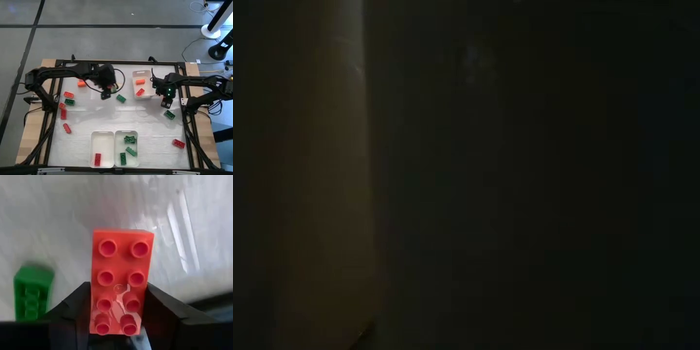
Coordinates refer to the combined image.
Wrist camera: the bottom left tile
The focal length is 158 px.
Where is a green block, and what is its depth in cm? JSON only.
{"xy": [32, 293], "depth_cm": 14.8}
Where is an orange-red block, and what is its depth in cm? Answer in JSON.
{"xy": [121, 279], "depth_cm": 8.6}
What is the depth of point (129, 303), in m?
0.088
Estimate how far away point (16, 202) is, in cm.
12.3
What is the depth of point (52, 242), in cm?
14.2
